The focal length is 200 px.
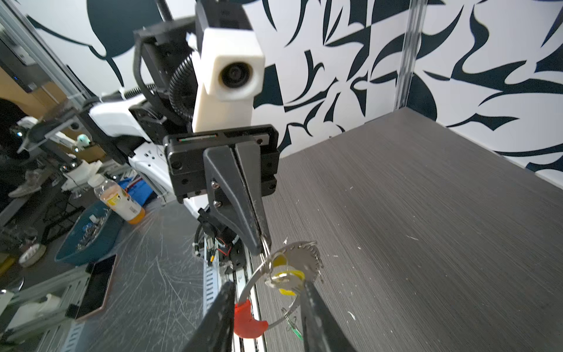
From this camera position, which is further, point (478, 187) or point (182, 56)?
point (478, 187)

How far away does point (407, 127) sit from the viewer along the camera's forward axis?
0.692m

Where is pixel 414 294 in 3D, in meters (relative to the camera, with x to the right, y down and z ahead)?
(0.280, 0.207, 0.375)

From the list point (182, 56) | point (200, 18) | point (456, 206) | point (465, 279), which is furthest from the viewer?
point (456, 206)

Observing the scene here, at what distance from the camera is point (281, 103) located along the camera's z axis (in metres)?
0.714

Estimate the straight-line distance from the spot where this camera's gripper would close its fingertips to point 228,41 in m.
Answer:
0.121

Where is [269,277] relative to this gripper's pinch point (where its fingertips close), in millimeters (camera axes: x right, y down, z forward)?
(2, 12, 38)

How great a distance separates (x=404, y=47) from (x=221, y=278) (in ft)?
3.007

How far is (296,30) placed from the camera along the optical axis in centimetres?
58.9

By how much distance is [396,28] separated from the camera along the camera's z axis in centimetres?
65.4

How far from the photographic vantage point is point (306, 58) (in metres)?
0.644

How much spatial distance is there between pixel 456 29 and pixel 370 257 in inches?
25.34

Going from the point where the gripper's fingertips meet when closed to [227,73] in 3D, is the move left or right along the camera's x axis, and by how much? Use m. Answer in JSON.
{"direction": "left", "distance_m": 0.023}

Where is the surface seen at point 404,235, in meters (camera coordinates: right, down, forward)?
(0.313, 0.123, 0.452)

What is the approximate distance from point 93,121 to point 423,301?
27.75 inches

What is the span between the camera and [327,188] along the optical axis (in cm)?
60.4

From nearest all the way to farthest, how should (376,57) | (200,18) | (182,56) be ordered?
(200,18) → (182,56) → (376,57)

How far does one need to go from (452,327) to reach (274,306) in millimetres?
313

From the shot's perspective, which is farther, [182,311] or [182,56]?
[182,311]

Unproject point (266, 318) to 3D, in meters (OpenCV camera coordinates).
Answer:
(-0.005, 0.276, 0.415)

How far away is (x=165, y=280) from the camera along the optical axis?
53.4 centimetres

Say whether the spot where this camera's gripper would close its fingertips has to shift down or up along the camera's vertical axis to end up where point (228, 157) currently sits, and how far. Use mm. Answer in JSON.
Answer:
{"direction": "up", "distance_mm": 65}

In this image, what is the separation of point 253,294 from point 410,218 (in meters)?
0.410

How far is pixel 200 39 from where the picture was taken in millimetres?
111

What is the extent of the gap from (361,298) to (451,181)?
0.381m

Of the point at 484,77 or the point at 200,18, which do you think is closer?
the point at 200,18

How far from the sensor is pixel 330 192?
589mm
